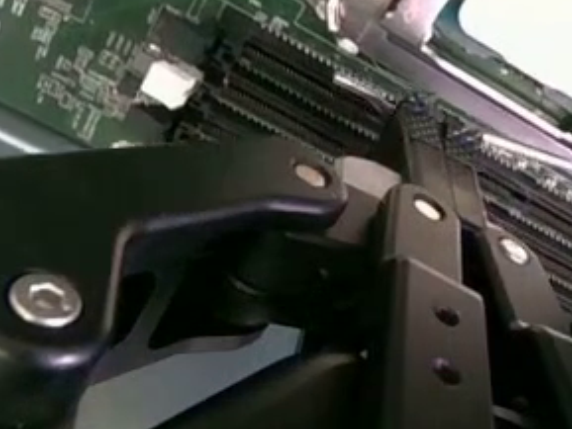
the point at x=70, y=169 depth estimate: 9.2 centimetres.
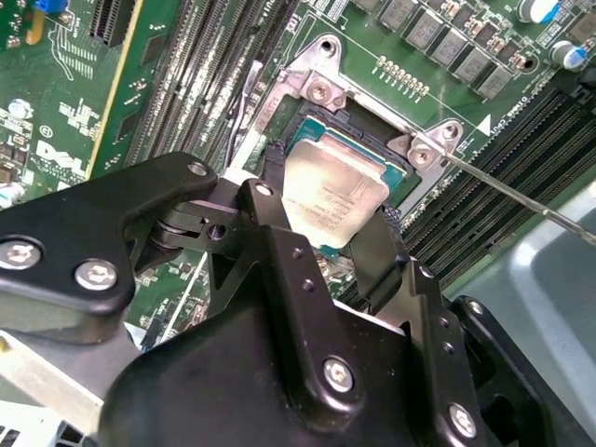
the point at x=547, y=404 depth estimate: 8.5 centimetres.
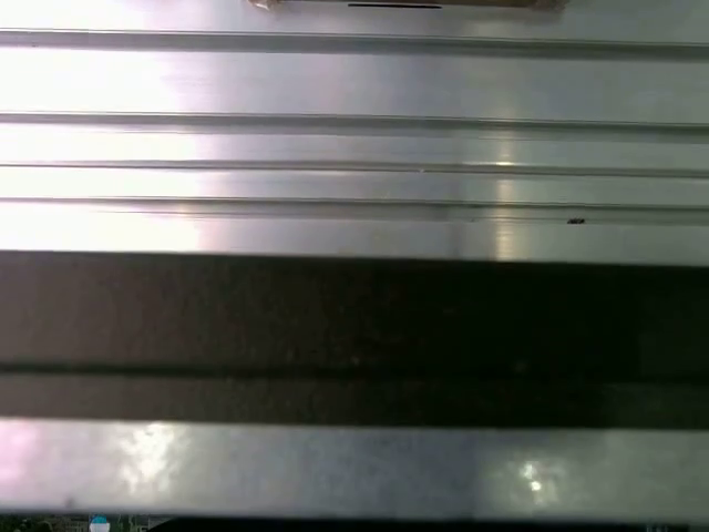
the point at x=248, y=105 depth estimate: 20.9 centimetres.
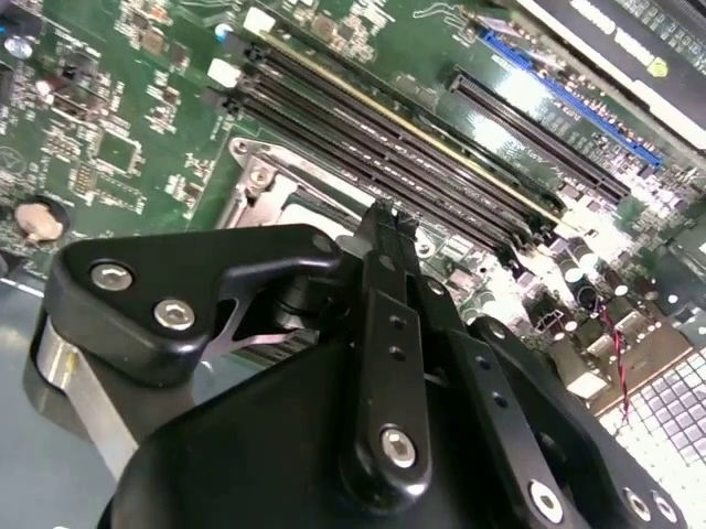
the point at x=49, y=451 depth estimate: 18.4 centimetres.
